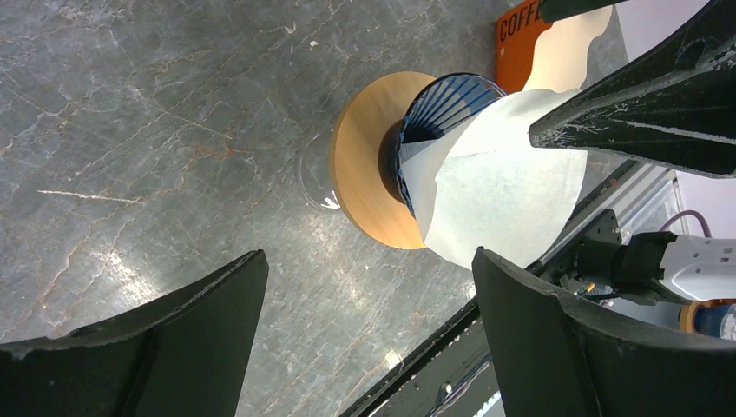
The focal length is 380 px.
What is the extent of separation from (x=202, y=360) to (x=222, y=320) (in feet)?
0.046

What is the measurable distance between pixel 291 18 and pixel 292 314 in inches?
11.28

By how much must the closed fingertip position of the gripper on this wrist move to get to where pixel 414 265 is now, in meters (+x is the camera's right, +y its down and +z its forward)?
(0.049, 0.047, 0.290)

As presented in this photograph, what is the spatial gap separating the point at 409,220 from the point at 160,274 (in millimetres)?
220

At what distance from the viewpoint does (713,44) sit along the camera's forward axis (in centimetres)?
10.7

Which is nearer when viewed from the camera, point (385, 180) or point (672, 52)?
point (672, 52)

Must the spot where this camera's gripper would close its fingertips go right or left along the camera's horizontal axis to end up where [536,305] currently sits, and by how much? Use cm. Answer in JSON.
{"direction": "right", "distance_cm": 4.2}

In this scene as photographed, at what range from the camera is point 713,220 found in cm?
69.1

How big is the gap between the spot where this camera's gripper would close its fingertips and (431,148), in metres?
0.064

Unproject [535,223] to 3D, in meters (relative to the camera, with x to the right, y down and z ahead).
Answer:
(0.086, 0.008, 0.200)

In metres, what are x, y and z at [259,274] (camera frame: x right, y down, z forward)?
(-0.042, 0.024, 0.138)

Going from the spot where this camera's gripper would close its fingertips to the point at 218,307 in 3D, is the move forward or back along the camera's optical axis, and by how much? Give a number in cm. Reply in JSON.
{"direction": "back", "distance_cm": 4.9}

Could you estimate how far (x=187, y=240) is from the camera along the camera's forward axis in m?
0.325

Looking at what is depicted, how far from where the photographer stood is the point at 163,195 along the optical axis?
0.314 m

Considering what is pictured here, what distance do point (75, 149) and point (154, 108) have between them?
65 mm

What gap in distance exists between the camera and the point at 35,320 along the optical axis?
28.0cm

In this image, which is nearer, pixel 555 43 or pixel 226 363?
pixel 226 363

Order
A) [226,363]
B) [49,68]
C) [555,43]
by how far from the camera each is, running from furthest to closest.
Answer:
[555,43]
[49,68]
[226,363]

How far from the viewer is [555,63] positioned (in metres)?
0.397

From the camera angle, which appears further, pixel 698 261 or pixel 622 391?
pixel 698 261

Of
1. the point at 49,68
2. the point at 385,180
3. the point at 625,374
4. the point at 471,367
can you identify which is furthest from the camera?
the point at 471,367

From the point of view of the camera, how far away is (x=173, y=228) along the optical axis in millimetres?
319

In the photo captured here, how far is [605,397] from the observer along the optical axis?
0.215 feet

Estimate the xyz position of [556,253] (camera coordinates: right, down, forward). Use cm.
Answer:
(26.9, 6.5, 55.0)

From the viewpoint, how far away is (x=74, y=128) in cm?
28.2

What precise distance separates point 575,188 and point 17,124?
381mm

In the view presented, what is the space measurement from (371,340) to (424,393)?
0.109m
